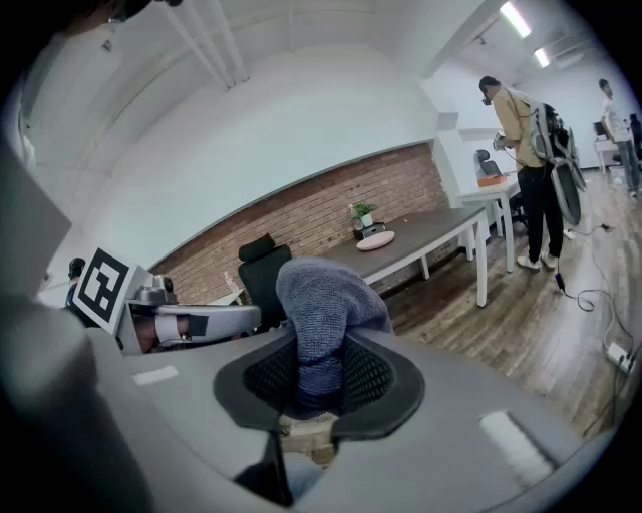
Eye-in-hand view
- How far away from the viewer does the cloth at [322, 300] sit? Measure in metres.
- 0.094 m
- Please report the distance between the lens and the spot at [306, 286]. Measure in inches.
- 3.9 in
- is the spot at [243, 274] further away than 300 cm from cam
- Nope
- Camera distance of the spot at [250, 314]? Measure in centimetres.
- 14.6 cm
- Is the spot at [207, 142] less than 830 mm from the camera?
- Nope
